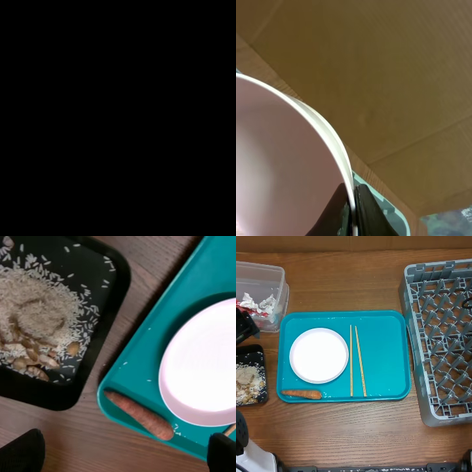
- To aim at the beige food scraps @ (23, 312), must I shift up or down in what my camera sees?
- up
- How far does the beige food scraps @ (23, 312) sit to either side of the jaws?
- left by 0.107 m
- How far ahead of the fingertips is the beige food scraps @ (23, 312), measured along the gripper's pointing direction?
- 0.160 m
